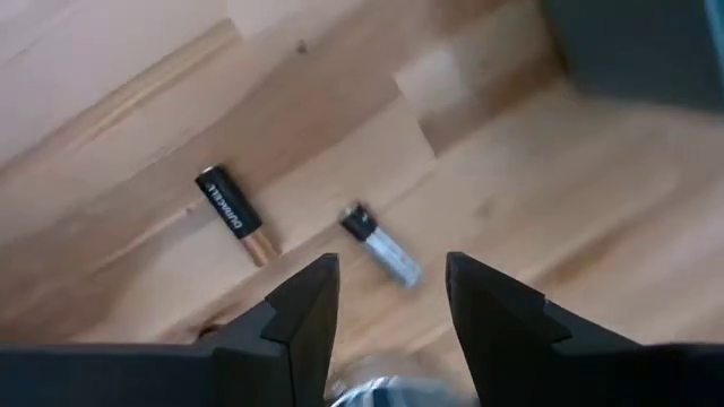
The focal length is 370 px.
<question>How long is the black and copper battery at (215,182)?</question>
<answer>~5.5cm.</answer>
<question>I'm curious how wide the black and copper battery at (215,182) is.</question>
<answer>~1.4cm.</answer>
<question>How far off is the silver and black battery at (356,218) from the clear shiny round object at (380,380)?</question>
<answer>~9.2cm.</answer>
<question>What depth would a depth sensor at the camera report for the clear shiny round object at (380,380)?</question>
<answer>~19.8cm.</answer>
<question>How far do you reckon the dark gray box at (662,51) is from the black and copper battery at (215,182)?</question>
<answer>~17.6cm.</answer>
